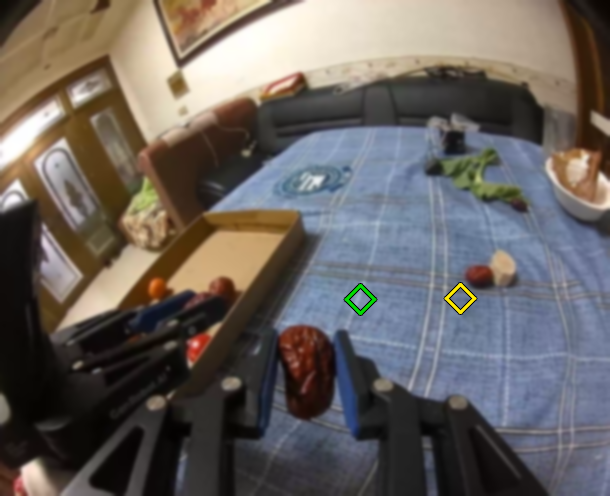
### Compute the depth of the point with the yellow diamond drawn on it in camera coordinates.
About 0.205 m.

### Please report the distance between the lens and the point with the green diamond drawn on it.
About 0.239 m.

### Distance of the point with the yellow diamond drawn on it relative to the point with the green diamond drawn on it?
About 0.102 m.

